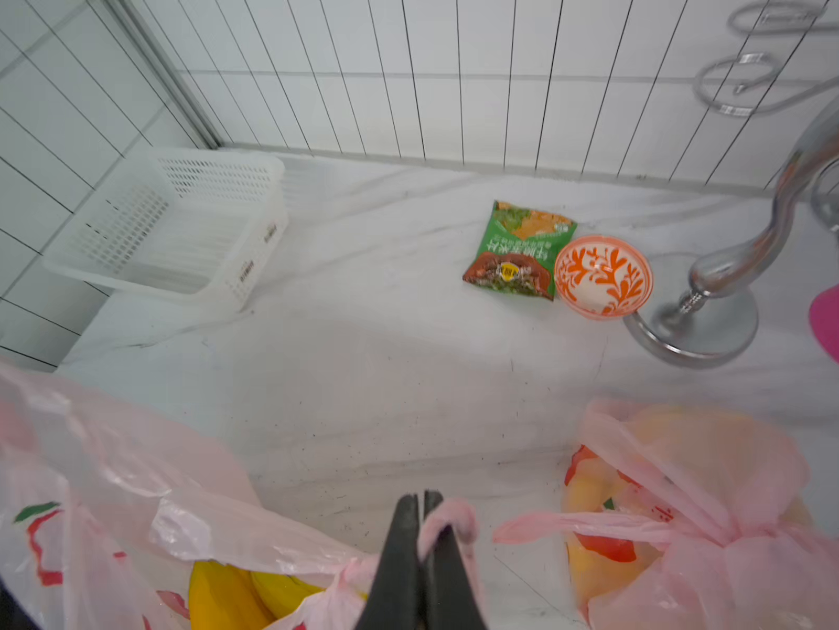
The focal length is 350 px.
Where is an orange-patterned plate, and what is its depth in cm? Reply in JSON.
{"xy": [603, 276], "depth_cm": 47.9}
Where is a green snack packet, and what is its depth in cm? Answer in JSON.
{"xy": [526, 237], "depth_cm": 52.0}
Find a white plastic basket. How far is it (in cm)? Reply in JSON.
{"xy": [177, 230], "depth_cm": 68.6}
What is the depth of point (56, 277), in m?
0.612
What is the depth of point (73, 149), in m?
0.602
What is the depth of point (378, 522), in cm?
40.6
